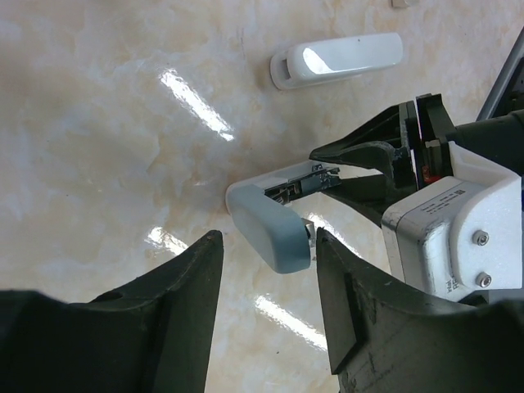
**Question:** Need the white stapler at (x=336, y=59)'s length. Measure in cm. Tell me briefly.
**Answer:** It comes to about 11.2 centimeters.

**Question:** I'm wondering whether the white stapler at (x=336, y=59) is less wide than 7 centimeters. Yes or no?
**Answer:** Yes

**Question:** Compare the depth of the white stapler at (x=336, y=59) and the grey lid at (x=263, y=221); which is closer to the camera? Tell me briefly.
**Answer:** It's the grey lid.

